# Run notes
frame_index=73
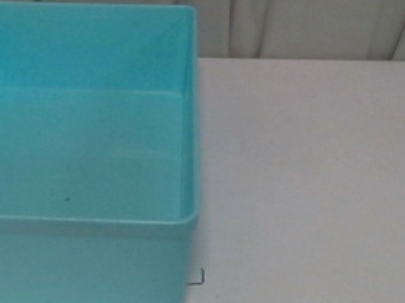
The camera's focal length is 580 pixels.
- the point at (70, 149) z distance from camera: 55.8 centimetres
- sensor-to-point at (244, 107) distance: 66.9 centimetres
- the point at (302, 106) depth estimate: 67.8 centimetres
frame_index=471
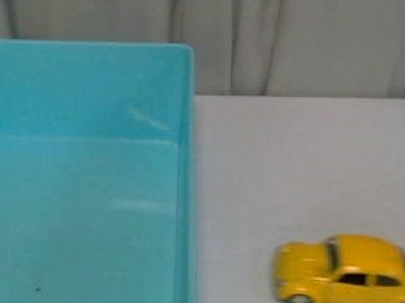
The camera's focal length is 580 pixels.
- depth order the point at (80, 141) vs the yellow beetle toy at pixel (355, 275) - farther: the point at (80, 141)
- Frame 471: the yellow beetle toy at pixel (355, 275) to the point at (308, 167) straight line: 16.1 centimetres
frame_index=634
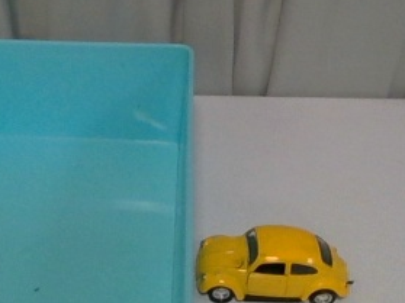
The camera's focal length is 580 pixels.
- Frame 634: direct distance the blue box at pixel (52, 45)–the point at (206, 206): 19.2 centimetres
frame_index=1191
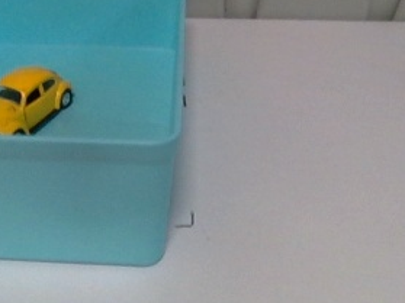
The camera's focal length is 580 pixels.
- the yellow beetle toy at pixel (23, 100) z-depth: 45.4 centimetres
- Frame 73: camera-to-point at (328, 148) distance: 60.4 centimetres
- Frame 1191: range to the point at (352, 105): 58.9 centimetres
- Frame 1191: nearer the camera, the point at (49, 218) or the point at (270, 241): the point at (49, 218)
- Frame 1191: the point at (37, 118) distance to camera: 47.4 centimetres
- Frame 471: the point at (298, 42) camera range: 58.6 centimetres
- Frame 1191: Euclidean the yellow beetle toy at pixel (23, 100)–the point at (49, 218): 15.0 centimetres
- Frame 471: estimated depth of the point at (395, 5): 55.8 centimetres
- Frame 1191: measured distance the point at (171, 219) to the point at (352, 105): 25.8 centimetres
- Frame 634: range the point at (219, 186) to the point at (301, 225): 7.7 centimetres
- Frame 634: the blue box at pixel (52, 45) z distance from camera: 49.5 centimetres
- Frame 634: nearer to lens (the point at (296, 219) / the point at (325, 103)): the point at (296, 219)
